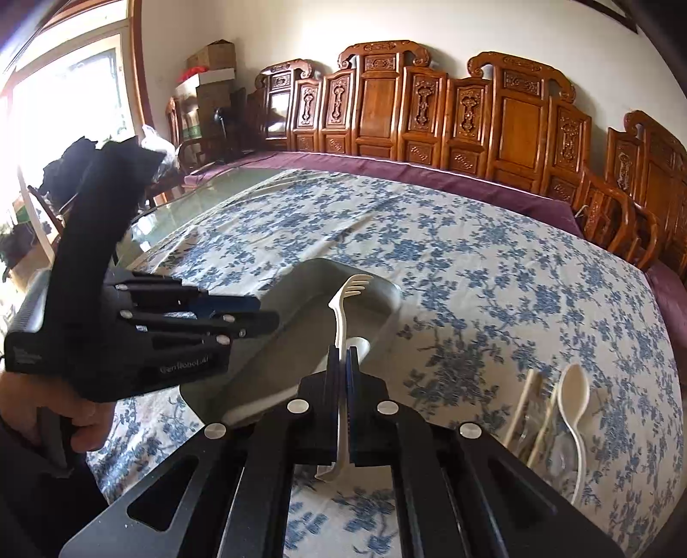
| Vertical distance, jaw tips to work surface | 11.3 cm |
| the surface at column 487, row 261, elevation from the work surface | 0.0 cm |
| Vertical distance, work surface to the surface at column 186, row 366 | 14.3 cm |
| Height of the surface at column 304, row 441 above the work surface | 14.9 cm |
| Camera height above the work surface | 22.7 cm |
